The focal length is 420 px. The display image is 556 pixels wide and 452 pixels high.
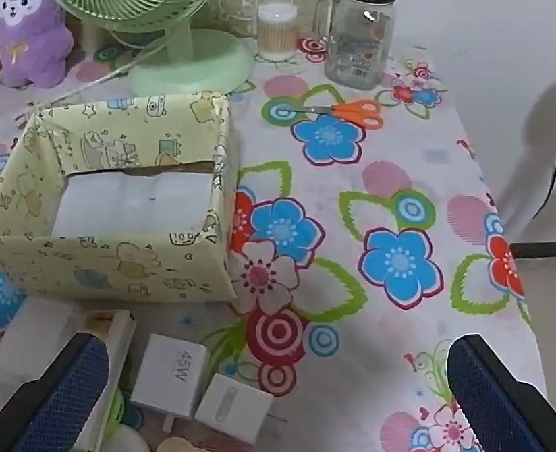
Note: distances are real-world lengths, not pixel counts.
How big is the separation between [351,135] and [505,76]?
1.375 ft

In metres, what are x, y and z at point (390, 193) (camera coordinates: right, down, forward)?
(0.115, -0.033, 0.416)

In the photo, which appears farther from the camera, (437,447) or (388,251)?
(388,251)

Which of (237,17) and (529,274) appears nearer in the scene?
(237,17)

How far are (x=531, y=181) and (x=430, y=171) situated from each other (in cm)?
62.5

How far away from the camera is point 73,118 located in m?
0.349

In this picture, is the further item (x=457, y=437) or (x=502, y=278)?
(x=502, y=278)

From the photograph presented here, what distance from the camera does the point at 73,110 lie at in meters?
0.346

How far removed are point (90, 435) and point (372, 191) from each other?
33.7cm

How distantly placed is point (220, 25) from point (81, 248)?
46.2 centimetres

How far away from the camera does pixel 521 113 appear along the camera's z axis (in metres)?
0.716

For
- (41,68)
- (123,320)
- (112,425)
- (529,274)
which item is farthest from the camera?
(529,274)

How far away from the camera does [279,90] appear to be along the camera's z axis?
1.680 ft

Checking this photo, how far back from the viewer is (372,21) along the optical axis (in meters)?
0.437

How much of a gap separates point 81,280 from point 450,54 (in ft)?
2.126

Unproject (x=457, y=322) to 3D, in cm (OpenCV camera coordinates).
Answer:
(15.7, 8.5, 33.3)

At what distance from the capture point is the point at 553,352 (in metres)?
1.034

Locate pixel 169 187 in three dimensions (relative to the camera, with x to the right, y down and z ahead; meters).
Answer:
(-0.109, -0.039, 0.404)

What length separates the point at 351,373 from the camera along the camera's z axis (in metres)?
0.309

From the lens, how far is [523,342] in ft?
1.049

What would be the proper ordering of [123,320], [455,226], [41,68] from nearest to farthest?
[123,320] → [455,226] → [41,68]

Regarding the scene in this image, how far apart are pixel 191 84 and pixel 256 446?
1.356ft

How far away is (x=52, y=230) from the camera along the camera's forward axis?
37.1 cm
